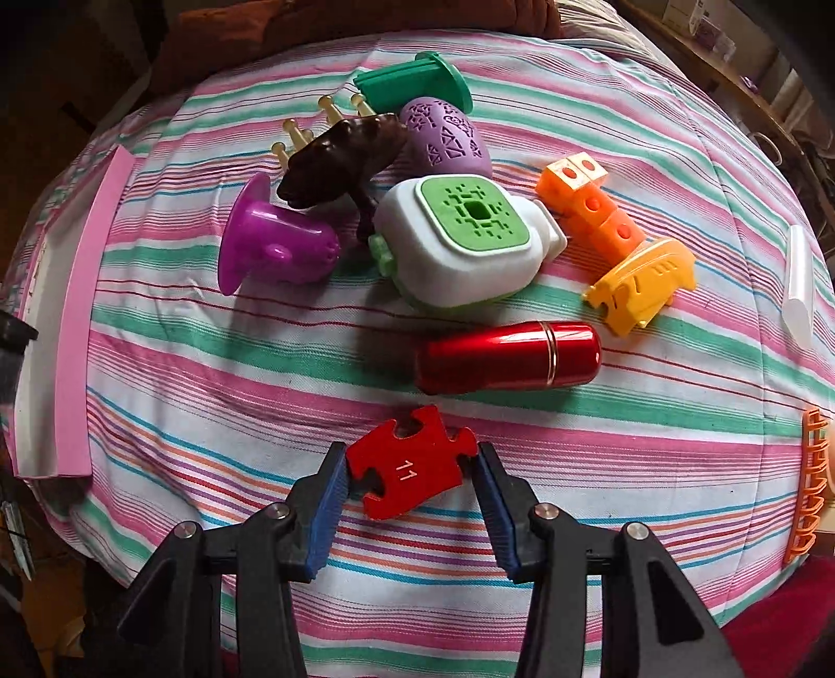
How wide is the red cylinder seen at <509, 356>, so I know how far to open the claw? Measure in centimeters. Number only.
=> 2.4
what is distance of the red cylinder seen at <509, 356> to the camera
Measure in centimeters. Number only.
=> 11.1
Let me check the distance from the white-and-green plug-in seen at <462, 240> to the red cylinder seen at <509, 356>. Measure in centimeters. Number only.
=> 4.4
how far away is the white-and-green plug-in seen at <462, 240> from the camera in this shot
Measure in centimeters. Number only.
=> 9.7
